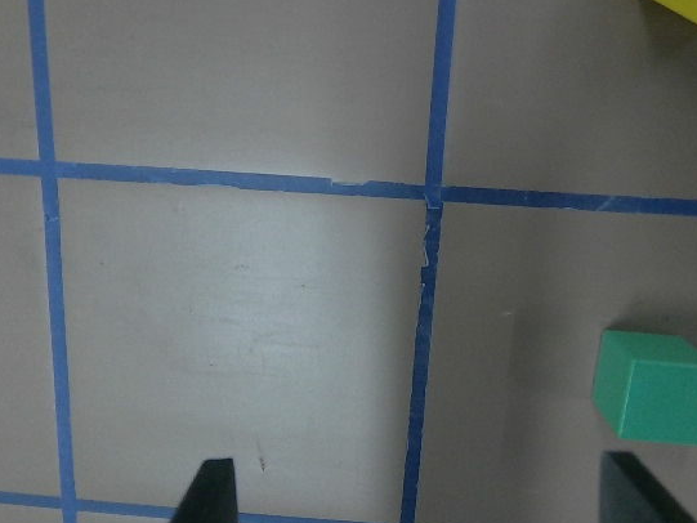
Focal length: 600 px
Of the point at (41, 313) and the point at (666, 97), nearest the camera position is the point at (666, 97).
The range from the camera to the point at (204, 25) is 13.6 inches.
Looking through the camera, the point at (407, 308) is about 14.9 inches away.
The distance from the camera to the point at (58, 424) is 16.4 inches.
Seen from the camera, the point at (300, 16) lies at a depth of 13.4 inches.
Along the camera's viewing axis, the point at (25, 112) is 14.4 inches out.
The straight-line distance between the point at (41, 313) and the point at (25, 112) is 5.1 inches.
